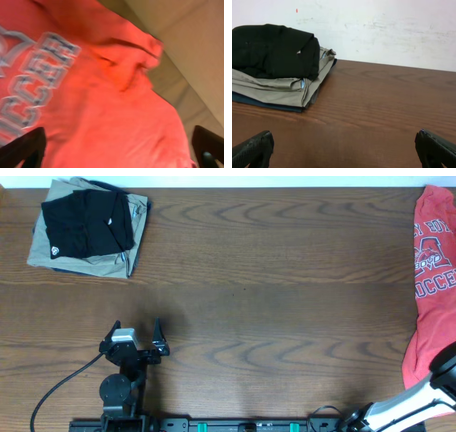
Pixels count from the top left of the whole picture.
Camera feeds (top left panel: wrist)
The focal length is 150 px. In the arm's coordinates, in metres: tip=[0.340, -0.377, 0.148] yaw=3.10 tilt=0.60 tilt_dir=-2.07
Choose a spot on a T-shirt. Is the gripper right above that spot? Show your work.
T-shirt: at (109, 93)
Going straight down, the gripper lands at: (89, 114)
Gap right in the image ≈ 0.032 m
Gap up in the image ≈ 0.034 m
Image right, in the arm's axes = (cos(yaw), sin(yaw)) = (cos(3.10), sin(3.10)) = (-0.999, 0.042)
Image up, in the arm's axes = (-sin(yaw), cos(yaw)) = (-0.042, -0.999)
Move = gap right × image right + gap up × image up = 0.032 × (-0.999, 0.042) + 0.034 × (-0.042, -0.999) = (-0.033, -0.033) m
Goal = tip + move = (0.340, -0.377) + (-0.033, -0.033) = (0.307, -0.410) m
Distance to move = √((-0.033)² + (-0.033)²) = 0.047 m
Lined up (within 0.02 m)? 0.047 ≥ 0.02, so no
